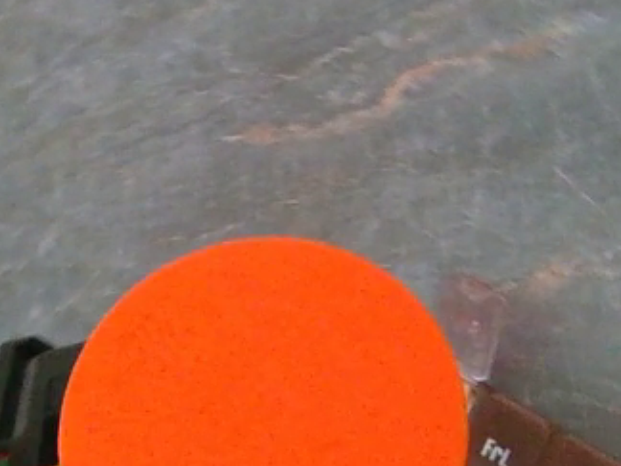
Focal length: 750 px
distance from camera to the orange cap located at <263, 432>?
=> 85 mm
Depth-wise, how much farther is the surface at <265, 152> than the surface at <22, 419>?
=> 215 mm
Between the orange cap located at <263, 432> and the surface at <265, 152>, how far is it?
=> 310 mm
